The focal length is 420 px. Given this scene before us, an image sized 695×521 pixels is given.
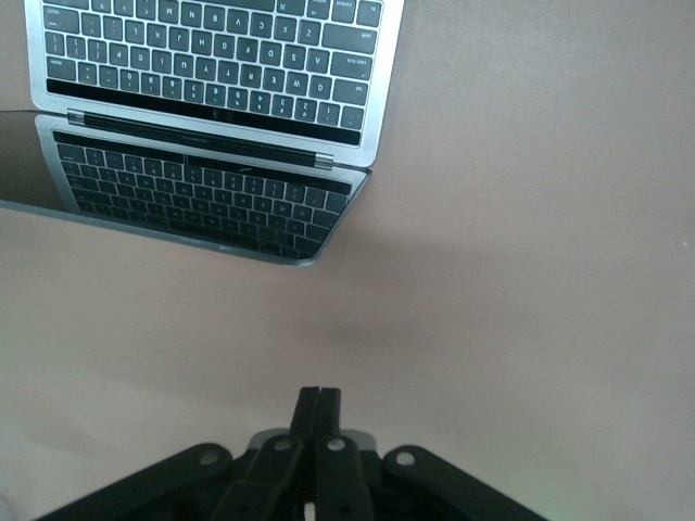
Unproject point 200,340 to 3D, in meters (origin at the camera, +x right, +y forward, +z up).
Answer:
(-0.147, 0.412, -0.077)

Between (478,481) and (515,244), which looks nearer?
(478,481)

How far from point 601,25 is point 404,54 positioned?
139 mm

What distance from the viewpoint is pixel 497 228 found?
344 millimetres

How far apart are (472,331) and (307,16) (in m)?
0.288

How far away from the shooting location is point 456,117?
324 millimetres

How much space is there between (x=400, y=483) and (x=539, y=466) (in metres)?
0.372

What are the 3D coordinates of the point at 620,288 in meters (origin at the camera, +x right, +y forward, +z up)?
(0.223, 0.344, -0.021)

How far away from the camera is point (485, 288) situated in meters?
0.359

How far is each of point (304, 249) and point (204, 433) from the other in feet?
1.141

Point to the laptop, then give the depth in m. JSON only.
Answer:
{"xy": [205, 110], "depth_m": 0.340}

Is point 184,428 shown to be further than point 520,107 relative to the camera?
Yes

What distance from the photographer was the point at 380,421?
411 mm

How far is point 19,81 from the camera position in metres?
0.363

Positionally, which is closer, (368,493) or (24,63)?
(368,493)

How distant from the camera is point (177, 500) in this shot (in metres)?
0.096

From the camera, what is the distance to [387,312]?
378mm

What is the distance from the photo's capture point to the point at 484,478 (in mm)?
414
